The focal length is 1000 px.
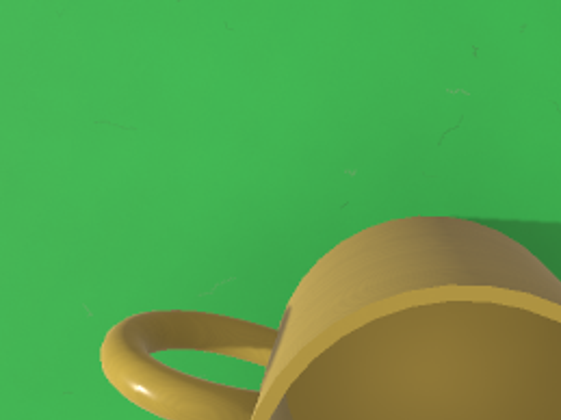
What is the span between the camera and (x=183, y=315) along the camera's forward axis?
9.70 inches

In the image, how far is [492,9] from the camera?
0.853 ft

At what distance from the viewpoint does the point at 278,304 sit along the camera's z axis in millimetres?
275

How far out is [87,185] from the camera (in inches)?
10.79

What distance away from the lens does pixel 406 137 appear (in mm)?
266

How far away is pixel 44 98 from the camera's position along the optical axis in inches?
10.70
